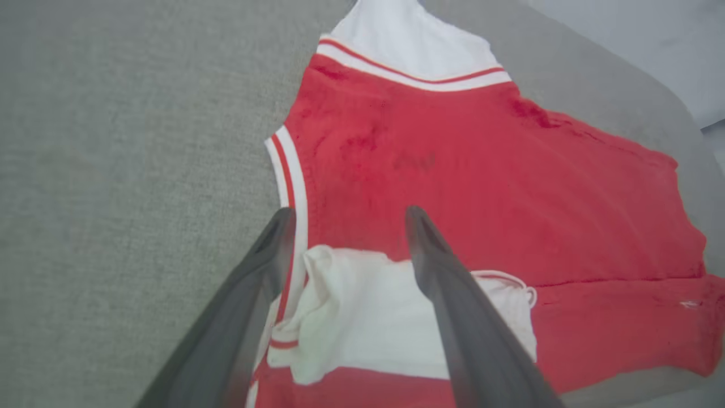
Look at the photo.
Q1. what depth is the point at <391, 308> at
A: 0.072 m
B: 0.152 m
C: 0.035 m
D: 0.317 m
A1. B: 0.152 m

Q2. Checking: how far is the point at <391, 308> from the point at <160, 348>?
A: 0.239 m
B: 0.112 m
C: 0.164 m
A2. B: 0.112 m

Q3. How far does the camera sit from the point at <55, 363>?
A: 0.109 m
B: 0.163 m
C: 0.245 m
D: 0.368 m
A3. A: 0.109 m

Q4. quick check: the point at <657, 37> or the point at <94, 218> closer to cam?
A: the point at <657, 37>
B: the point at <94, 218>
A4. B: the point at <94, 218>

